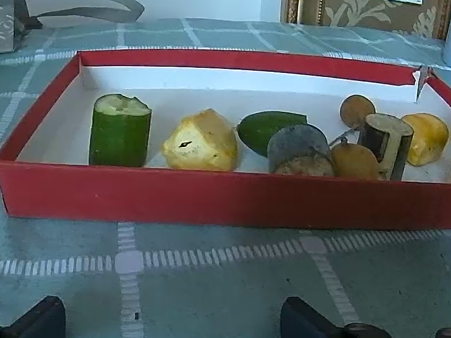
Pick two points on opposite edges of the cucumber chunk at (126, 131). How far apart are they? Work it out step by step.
Actual span: about 3.3 cm
Opposite edges: (91, 128), (149, 133)
Span in pixels = sqrt((149 - 91)^2 + (133 - 128)^2) = 58 px
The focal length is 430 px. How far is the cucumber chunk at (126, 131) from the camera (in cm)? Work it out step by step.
Depth = focal length * actual span / span in pixels = 430 * 3.3 / 58 = 24.5 cm
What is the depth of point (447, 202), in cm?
19.2
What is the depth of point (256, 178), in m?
0.188
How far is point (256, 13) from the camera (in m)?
0.759
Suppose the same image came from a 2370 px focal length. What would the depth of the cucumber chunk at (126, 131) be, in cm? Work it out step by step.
Depth = focal length * actual span / span in pixels = 2370 * 3.3 / 58 = 134.8 cm
